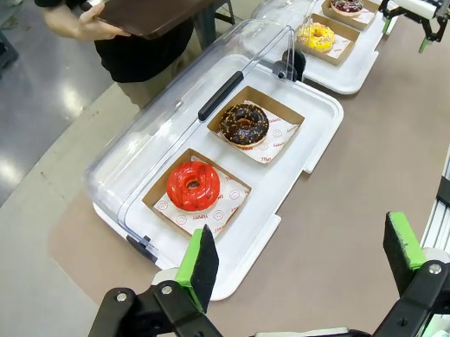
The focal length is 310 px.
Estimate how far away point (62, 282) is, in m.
1.06
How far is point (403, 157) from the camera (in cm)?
60.7
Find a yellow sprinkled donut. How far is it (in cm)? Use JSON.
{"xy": [317, 35], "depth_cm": 75.4}
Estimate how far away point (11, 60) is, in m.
1.73
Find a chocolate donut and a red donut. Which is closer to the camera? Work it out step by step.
Chocolate donut: pixel (243, 123), depth: about 59.5 cm
Red donut: pixel (194, 182), depth: about 52.0 cm
Comparison: 52.0 < 59.5
Answer: red donut
